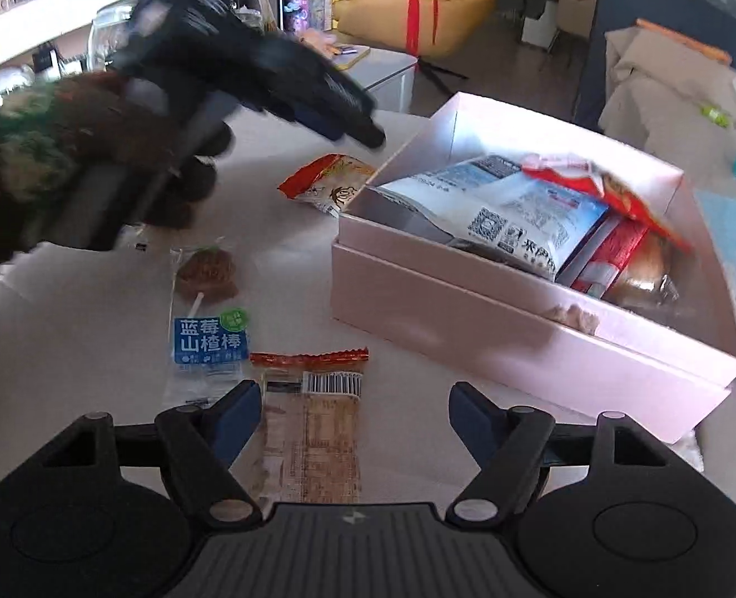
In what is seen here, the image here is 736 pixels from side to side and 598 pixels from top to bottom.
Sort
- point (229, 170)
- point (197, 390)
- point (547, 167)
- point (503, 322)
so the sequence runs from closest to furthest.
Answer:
point (503, 322) < point (197, 390) < point (547, 167) < point (229, 170)

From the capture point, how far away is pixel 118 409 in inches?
6.69

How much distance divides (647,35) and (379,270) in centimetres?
162.0

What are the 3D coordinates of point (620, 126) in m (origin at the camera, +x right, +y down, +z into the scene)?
(0.833, -0.558, 1.093)

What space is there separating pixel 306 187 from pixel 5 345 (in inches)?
9.23

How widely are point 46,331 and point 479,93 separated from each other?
2.229m

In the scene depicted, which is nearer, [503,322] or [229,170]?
[503,322]

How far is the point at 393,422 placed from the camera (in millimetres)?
178

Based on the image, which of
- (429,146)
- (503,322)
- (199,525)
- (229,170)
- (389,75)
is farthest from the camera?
(389,75)

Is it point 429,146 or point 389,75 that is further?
point 389,75

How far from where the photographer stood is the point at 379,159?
33.4 cm

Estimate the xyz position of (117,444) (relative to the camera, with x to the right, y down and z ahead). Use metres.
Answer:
(-0.053, 0.032, 0.073)

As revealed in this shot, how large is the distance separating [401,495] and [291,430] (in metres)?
0.055

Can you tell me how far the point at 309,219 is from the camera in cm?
27.5

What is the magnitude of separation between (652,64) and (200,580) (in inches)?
66.32

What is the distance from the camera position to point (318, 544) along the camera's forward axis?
0.050 m

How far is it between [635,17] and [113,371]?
6.212ft

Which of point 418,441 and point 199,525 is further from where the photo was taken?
point 418,441

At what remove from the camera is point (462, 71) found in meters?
2.210

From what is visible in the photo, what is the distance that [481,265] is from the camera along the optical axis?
0.502ft

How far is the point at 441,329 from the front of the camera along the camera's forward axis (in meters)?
0.181

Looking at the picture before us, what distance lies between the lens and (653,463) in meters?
0.066

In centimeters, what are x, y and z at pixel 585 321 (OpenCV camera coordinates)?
(8.4, 0.9, 14.4)
